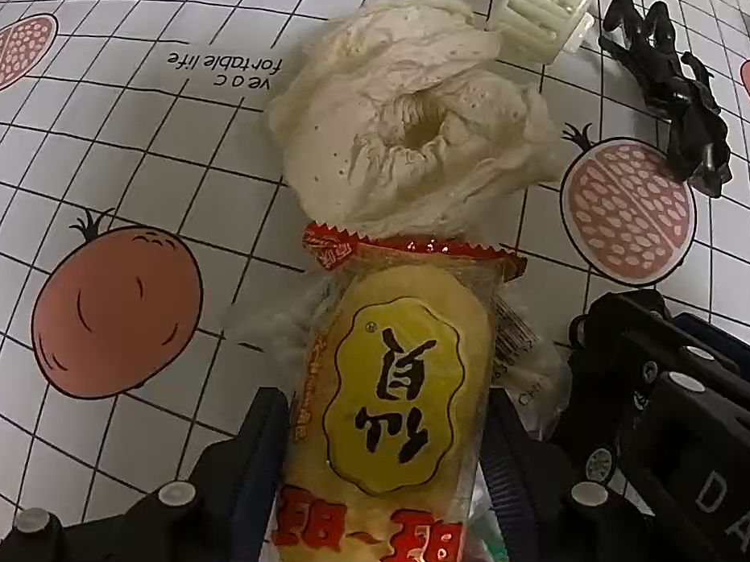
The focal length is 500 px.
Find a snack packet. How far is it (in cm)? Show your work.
Pixel: (386, 420)
Edge pixels: (292, 418), (477, 454)
Apparent size = sqrt((477 - 292)^2 + (454 - 418)^2) = 188 px
Actual size: about 4.0 cm
Distance from the camera = focal length * actual size / apparent size = 500 * 4.0 / 188 = 10.6 cm
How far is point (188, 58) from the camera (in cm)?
19.3
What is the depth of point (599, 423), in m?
0.131
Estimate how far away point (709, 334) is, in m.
0.127
